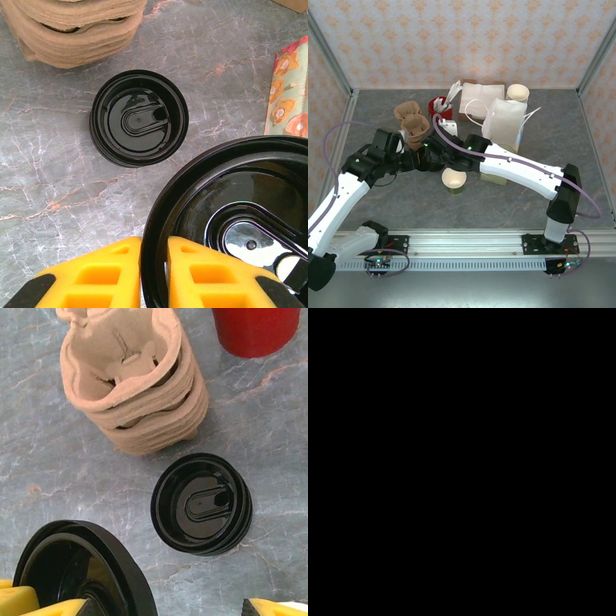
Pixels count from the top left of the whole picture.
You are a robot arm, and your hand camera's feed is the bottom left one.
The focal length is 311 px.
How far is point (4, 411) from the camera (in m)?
0.457
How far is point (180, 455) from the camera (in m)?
0.352
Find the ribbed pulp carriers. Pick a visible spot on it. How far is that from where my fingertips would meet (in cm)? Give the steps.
Where the fingertips would meet: at (167, 612), depth ~ 9.3 cm
Ribbed pulp carriers: at (131, 379), depth ~ 23.6 cm
Ahead = object depth - fingertip depth = 23.6 - 9.3 = 14.3 cm
Right of the fingertips ~ -2.7 cm
Down from the fingertips ~ -12.4 cm
Total distance = sqrt(ahead**2 + right**2 + down**2) = sqrt(14.3**2 + (-2.7)**2 + (-12.4)**2) = 19.1 cm
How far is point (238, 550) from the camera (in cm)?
31.0
